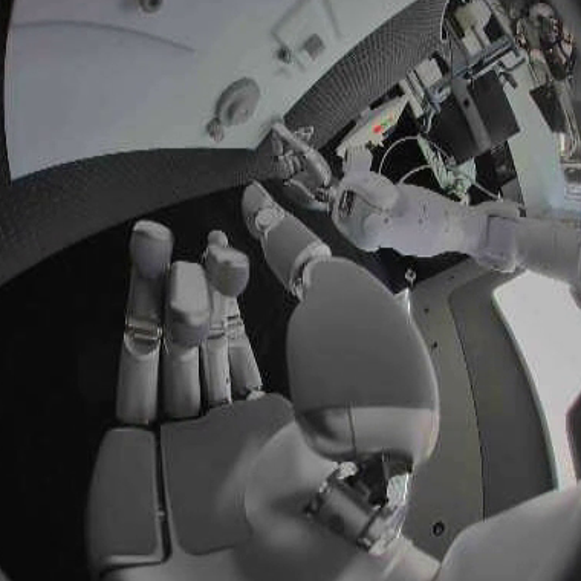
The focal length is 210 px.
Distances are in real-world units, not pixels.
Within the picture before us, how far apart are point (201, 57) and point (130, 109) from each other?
6.8cm

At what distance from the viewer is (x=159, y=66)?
0.317 feet

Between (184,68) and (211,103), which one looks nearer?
(184,68)

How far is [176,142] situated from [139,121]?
6.5cm

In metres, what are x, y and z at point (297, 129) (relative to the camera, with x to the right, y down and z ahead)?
(0.022, -0.285, 0.404)

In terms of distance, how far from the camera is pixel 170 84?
11.8 centimetres

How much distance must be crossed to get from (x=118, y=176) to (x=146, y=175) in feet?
0.14

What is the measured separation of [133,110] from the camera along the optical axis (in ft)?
0.37

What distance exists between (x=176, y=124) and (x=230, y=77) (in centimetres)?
6.8

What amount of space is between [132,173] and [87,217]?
0.07 meters

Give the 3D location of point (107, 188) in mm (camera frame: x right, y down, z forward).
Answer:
(-208, -93, 165)

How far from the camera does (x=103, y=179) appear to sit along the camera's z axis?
15.0cm

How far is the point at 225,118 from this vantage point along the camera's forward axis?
0.20m

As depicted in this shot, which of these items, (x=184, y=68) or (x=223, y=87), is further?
(x=223, y=87)

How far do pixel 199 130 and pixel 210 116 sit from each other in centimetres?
2.0

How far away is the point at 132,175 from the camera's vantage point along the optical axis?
0.600 ft

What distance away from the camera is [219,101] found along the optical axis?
0.593 feet

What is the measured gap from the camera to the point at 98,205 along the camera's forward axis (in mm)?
169

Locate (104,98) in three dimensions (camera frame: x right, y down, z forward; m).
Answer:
(-0.129, -0.111, 0.082)

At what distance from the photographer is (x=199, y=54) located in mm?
112
